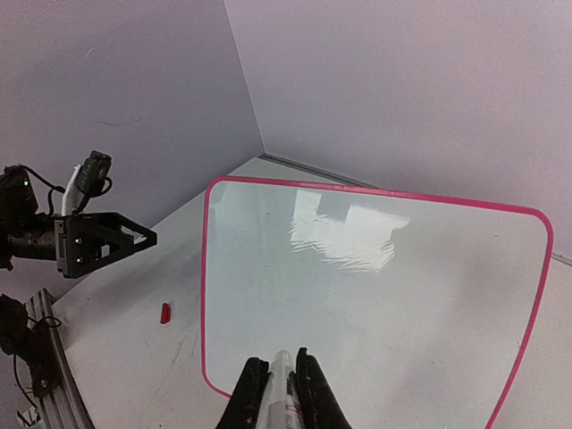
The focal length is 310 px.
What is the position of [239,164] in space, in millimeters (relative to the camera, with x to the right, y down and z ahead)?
(-120, -150, 895)

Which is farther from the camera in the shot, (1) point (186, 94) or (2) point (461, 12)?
(1) point (186, 94)

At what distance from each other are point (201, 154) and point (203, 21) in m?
0.35

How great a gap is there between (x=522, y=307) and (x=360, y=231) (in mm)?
149

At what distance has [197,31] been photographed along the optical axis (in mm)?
660

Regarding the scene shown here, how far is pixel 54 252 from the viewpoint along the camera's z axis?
31.2 centimetres

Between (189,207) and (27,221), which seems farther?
(189,207)

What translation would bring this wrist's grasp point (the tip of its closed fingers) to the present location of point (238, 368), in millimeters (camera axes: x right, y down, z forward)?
(-52, 133, 242)

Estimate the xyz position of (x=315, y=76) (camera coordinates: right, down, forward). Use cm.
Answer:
(7.9, -30.8, 63.6)

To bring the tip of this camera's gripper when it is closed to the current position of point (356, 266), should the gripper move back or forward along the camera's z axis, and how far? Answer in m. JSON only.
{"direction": "forward", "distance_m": 0.156}

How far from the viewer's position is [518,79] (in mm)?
337

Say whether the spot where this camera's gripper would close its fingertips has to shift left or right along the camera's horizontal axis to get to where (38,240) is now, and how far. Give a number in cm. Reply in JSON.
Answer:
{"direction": "left", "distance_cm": 30.7}

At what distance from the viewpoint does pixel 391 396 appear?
0.24m

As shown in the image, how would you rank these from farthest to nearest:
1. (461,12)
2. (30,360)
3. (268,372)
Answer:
(30,360) > (461,12) > (268,372)

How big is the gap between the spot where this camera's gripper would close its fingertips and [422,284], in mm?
171

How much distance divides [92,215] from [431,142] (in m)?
0.58

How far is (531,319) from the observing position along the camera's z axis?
0.17m

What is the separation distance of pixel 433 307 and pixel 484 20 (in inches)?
16.48

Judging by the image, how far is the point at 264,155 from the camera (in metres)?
0.94

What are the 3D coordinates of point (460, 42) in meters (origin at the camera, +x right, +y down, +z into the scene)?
(0.285, -0.271, 0.374)

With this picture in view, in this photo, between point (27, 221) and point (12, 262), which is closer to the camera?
point (27, 221)

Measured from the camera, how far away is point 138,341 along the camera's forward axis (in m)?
0.47

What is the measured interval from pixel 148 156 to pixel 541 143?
0.81 meters

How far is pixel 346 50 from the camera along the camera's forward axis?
21.20 inches

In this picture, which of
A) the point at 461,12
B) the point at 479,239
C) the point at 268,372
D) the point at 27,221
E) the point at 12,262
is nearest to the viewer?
the point at 268,372

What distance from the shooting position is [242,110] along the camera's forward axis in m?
0.84

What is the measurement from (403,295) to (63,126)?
0.68 metres
